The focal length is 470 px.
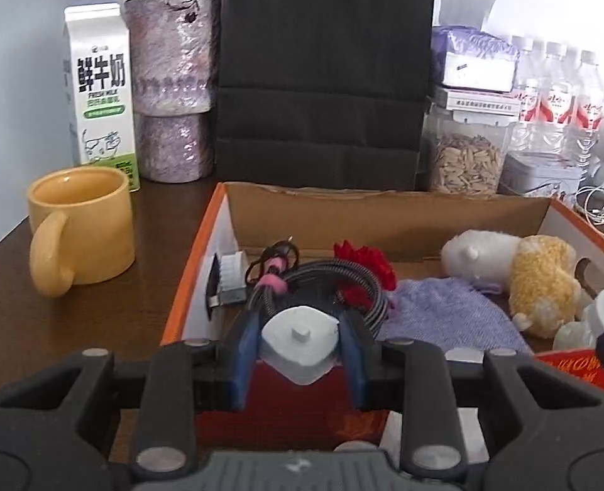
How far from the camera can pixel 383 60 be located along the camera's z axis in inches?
20.29

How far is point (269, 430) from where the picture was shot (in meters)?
0.232

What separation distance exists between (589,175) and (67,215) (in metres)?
0.733

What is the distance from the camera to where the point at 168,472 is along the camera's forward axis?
58 millimetres

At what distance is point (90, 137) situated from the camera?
0.495 metres

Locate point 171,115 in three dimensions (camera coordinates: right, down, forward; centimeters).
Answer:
(-16.0, -15.7, 54.1)

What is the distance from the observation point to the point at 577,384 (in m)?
0.078

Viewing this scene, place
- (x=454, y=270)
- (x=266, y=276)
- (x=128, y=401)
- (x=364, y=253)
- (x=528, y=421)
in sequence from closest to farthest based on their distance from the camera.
(x=528, y=421), (x=128, y=401), (x=266, y=276), (x=364, y=253), (x=454, y=270)

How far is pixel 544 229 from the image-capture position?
42.4cm

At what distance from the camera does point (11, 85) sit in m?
0.629

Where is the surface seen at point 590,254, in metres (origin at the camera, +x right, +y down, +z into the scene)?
(0.249, 0.012, 0.351)

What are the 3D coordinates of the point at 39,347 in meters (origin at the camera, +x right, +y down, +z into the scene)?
(-0.189, 0.077, 0.297)

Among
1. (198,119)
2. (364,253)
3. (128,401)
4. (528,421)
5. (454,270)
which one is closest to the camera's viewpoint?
(528,421)

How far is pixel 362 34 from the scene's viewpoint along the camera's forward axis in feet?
1.658

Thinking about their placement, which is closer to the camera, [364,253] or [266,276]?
[266,276]

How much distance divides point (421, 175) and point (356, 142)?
0.111m

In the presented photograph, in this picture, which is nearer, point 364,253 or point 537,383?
point 537,383

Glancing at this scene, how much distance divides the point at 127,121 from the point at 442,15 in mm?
441

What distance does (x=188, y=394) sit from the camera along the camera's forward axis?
8.0 cm

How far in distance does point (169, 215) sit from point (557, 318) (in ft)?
1.315

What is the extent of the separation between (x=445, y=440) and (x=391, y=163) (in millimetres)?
529

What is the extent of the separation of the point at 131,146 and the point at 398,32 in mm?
348

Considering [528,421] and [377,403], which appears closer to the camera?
[528,421]
